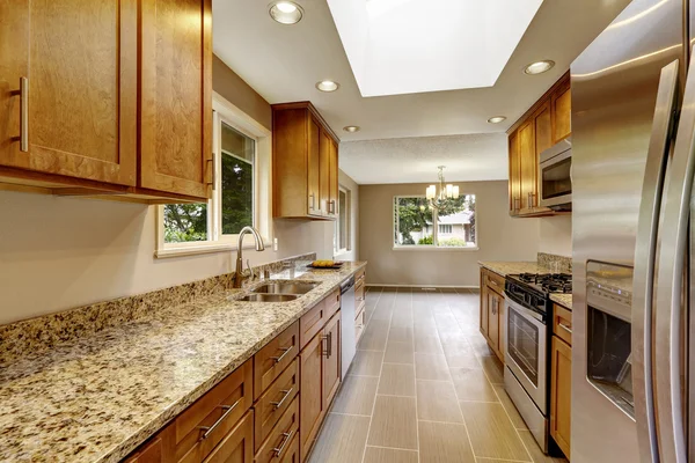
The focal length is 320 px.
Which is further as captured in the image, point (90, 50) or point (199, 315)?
point (199, 315)

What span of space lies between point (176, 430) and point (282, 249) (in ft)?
7.62

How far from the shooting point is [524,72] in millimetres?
2197

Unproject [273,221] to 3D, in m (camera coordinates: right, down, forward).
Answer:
(-0.66, -0.09, 2.86)

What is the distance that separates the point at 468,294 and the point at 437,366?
3855mm

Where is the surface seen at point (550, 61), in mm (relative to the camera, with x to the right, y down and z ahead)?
(1317, -1099, 2057)

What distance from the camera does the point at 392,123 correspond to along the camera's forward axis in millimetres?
3207

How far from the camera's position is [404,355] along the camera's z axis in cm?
341

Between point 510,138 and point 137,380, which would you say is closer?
point 137,380

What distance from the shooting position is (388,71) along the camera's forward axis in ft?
8.30

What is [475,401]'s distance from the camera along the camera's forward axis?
2.50 meters

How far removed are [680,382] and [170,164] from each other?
1.49 meters

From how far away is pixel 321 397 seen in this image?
2.03 meters

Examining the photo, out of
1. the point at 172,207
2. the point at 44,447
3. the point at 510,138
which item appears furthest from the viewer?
the point at 510,138

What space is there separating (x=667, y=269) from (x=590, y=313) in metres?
0.43

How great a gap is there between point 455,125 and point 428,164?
239cm

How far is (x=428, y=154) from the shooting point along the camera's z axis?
492cm

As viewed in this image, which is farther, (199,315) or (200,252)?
(200,252)

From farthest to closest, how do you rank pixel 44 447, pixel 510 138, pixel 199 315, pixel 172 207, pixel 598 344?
pixel 510 138 → pixel 172 207 → pixel 199 315 → pixel 598 344 → pixel 44 447

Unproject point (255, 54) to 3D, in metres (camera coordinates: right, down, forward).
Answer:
(-0.57, -1.10, 1.97)

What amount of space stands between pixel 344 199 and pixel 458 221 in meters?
2.74

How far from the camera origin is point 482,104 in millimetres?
2740

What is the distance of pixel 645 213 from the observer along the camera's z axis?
26.2 inches
